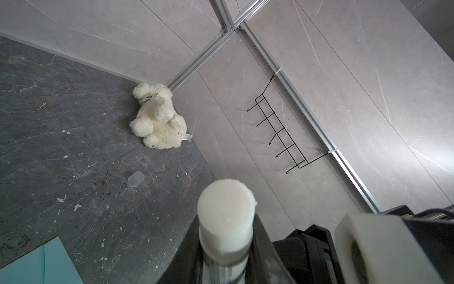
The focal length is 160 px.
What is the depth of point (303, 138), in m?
0.673
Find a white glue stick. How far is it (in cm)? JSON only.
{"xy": [226, 206], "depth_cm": 6.1}
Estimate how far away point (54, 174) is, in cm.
26.1
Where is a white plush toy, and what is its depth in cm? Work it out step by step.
Position in the image: (158, 124)
Endpoints: (139, 84), (168, 148)
Apparent span = √((168 − 139)² + (148 − 84)²) = 70 px
Actual span ≈ 21.4 cm
Distance = focal length × actual span ÷ apparent span = 160 × 21.4 ÷ 70 = 48.9 cm
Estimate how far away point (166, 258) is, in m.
0.338
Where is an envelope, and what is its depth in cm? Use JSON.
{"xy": [45, 266], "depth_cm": 20.1}
